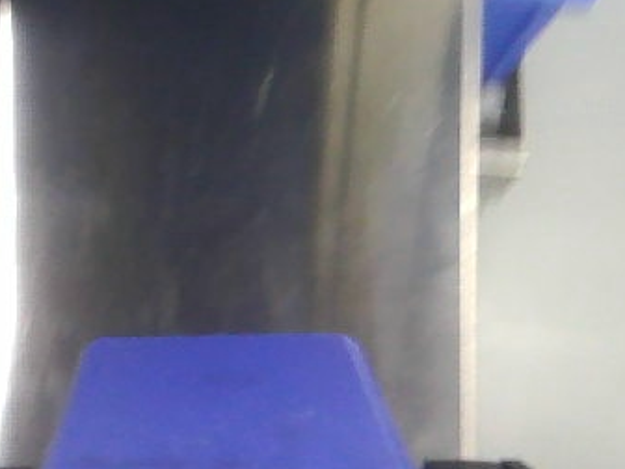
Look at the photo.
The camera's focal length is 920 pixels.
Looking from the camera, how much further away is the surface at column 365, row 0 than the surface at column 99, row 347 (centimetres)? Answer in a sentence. The distance from the camera to the surface at column 365, row 0 minus the distance to the surface at column 99, row 347 comes out to 18.9 cm.
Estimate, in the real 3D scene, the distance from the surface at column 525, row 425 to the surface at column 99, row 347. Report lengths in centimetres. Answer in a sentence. From the surface at column 525, row 425 to the surface at column 99, row 347 it is 93.4 cm.
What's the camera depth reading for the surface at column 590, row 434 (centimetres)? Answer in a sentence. The surface at column 590, row 434 appears at a camera distance of 99.9 cm.
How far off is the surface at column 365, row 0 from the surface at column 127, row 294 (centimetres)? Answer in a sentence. The 3D distance between the surface at column 127, row 294 and the surface at column 365, row 0 comes to 13.0 cm.
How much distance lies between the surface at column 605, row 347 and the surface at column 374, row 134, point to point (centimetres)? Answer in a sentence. The distance separating the surface at column 605, row 347 and the surface at column 374, row 134 is roughly 78.1 cm.
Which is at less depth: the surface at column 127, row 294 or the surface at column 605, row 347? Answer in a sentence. Weighing the surface at column 127, row 294 against the surface at column 605, row 347 for camera distance, the nearer is the surface at column 127, row 294.
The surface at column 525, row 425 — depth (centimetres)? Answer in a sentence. The z-distance from the camera to the surface at column 525, row 425 is 101.0 cm.
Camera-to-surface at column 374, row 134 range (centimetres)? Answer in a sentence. The camera sees the surface at column 374, row 134 at a depth of 30.3 cm.
